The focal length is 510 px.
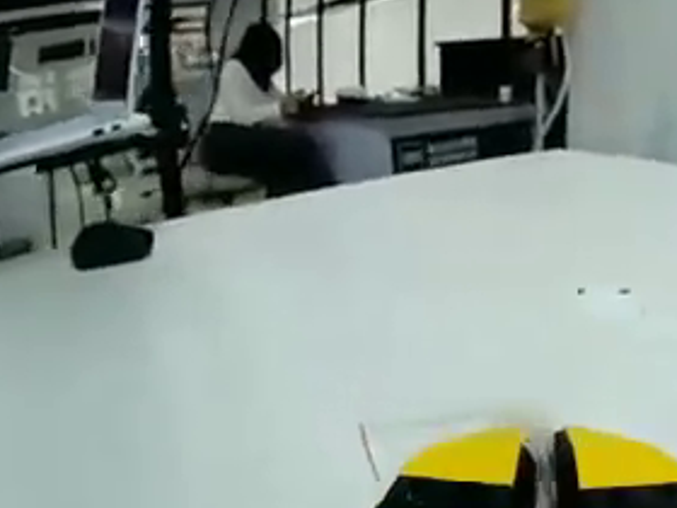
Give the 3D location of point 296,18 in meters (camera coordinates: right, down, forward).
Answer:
(-0.605, -2.492, 5.248)

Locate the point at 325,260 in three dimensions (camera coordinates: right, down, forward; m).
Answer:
(-0.012, 0.006, 0.476)

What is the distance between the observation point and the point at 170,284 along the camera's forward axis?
0.45 m

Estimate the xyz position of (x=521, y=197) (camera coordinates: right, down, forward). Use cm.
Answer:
(23.3, -7.2, 62.8)

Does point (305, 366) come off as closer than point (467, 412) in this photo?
No

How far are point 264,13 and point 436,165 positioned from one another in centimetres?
397.4

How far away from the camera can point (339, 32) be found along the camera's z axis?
4.91 metres

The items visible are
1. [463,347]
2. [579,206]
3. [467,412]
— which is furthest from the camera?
[579,206]

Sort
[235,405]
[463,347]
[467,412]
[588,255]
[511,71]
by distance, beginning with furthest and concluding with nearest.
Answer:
[511,71]
[588,255]
[463,347]
[235,405]
[467,412]

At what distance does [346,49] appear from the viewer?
192.15 inches

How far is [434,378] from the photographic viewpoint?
27.3 cm

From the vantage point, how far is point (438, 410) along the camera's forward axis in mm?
246

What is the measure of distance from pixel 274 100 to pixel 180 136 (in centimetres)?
191.3

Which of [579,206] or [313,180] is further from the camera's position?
[313,180]

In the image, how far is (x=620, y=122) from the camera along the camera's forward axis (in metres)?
2.23

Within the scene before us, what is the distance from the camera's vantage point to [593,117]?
7.663ft

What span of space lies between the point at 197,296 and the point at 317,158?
2.09 m

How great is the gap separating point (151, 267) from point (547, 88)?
7.809ft

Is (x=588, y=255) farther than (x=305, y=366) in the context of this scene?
Yes

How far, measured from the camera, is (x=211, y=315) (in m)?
0.38

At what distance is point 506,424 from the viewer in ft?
0.74

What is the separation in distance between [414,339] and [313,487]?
135 millimetres

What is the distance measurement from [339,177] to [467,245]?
1.97 m
